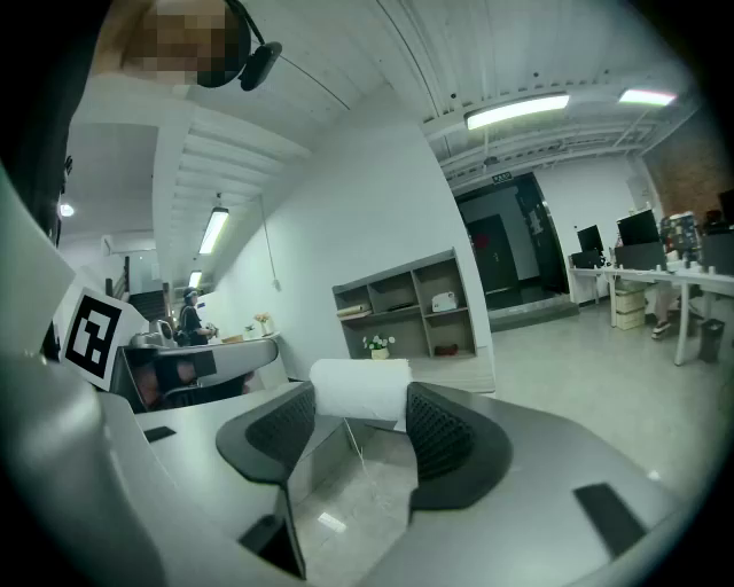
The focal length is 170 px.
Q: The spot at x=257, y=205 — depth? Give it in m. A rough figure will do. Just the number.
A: 1.97
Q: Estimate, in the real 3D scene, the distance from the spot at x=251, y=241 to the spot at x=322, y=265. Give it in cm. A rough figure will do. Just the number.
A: 149
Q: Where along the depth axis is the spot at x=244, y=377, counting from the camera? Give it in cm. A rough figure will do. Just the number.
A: 15
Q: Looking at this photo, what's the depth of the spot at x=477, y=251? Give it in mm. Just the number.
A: 3414
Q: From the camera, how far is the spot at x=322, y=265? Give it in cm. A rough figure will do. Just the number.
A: 145
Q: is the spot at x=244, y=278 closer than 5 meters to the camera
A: Yes
